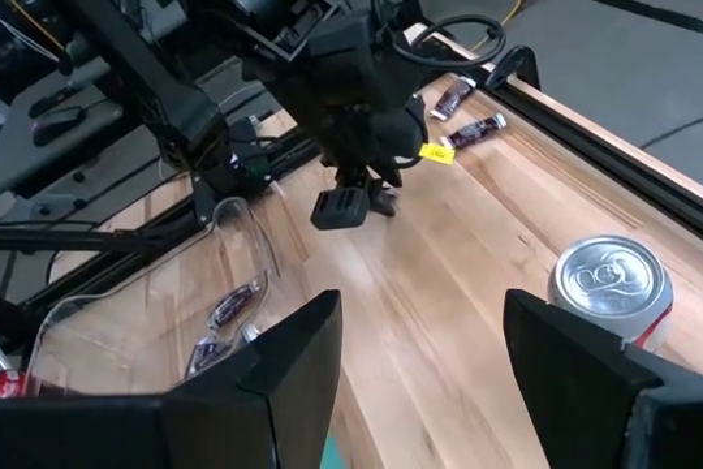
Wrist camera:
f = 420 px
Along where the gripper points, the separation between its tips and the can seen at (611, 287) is 4.3 in.
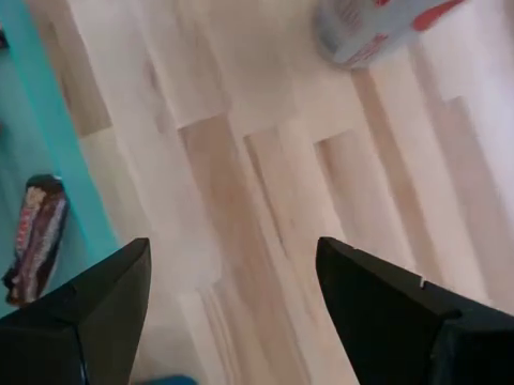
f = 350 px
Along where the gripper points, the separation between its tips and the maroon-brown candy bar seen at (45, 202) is 4.8 in.
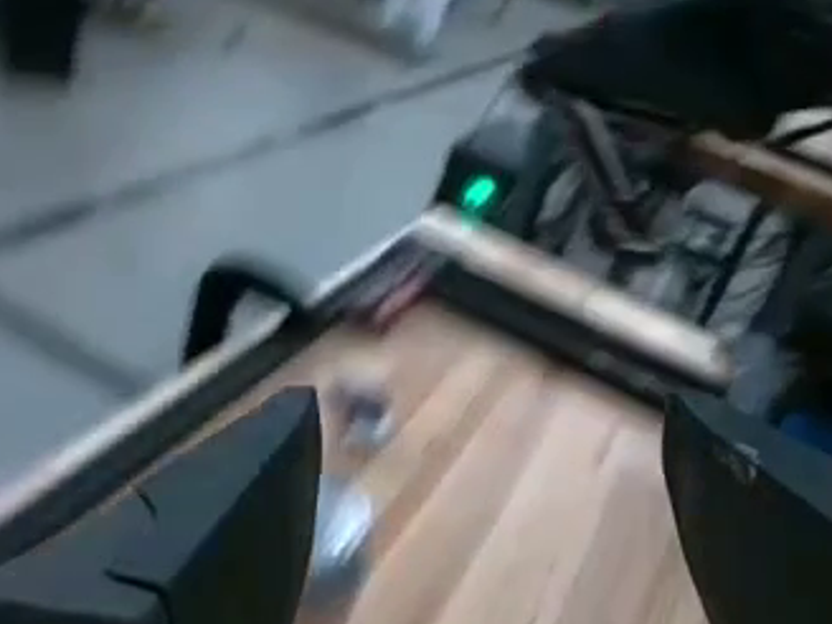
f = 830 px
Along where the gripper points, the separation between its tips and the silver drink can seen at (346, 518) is 6.9 in.
